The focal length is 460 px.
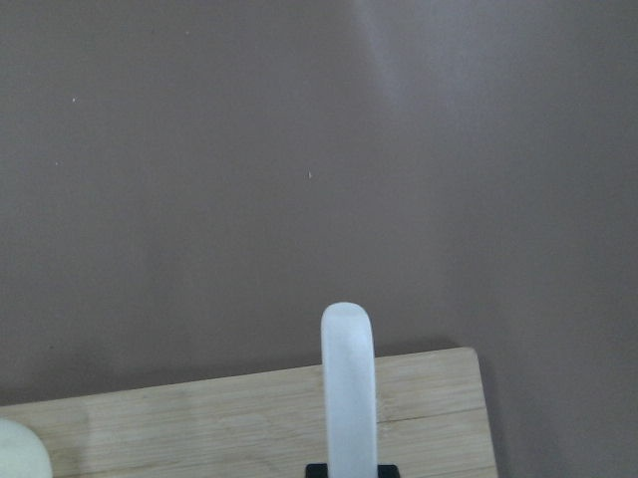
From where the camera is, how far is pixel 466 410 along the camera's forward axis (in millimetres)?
260

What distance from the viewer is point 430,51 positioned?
327 mm

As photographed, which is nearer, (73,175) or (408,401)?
(408,401)

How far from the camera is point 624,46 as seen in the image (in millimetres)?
340

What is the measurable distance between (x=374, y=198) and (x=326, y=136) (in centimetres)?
5.2

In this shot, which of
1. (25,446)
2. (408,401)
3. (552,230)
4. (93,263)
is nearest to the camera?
(25,446)

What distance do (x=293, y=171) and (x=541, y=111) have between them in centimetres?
17.9

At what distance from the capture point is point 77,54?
1.007 ft

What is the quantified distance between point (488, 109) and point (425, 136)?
0.168ft

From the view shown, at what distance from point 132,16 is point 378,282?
24.5cm

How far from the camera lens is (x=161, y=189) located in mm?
292

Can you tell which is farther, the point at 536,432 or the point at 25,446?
the point at 536,432

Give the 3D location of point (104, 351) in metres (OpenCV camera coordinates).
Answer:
(-0.125, 0.063, 0.268)

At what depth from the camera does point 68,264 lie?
277 millimetres

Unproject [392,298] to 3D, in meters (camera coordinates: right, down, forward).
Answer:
(0.045, 0.035, 0.287)

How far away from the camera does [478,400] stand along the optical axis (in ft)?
0.861

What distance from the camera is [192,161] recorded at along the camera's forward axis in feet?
0.974

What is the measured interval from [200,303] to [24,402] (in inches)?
4.34

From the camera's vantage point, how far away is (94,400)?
0.814ft

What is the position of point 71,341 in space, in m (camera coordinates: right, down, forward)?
(-0.143, 0.058, 0.268)

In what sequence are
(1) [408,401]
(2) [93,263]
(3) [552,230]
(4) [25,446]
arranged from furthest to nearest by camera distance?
(3) [552,230] > (2) [93,263] > (1) [408,401] > (4) [25,446]

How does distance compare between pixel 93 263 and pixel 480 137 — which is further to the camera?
pixel 480 137

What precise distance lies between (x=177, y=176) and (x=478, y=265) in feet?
0.655
